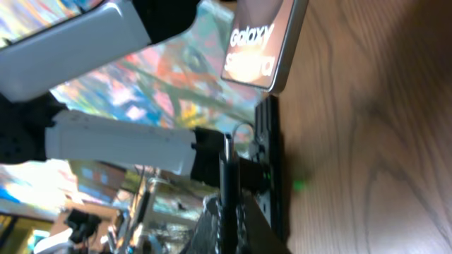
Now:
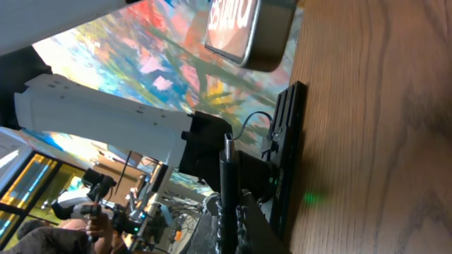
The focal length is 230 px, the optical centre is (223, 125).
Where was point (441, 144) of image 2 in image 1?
[378, 122]
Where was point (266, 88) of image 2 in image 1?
[237, 105]
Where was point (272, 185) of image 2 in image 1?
[266, 180]
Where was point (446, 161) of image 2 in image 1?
[383, 132]
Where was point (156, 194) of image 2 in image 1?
[141, 226]
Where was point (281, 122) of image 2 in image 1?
[262, 129]
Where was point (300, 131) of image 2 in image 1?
[279, 133]
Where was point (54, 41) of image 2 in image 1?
hidden
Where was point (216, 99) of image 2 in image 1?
[191, 121]
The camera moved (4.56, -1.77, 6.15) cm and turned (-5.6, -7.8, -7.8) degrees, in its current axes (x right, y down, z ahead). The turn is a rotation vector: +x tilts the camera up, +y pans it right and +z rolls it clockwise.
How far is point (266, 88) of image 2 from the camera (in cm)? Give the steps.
Match in image 1: (237, 105)
Lens distortion: small
With the camera's turn undone = (237, 105) rotated by (5.6, 7.8, 7.8) degrees = (273, 86)
Shift in x = 273 - 266 = 7 px, too small to triangulate
Depth by eye ≈ 102.9 cm
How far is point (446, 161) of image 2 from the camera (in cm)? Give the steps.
Match in image 1: (383, 132)
Lens distortion: small
With the camera's turn undone = (383, 132) rotated by (5.6, 7.8, 7.8) degrees = (433, 135)
Shift in y = 135 - 161 = -26 px
Pixels from centre = 135 - 125 = 10 px
Depth = (focal length * move down - pixels from centre * move ahead) / shift = (230 * (-1.77) - 10 * 6.15) / (-26) = (-407.1 - 61.5) / (-26) = -468.6 / (-26) = 18.0 cm
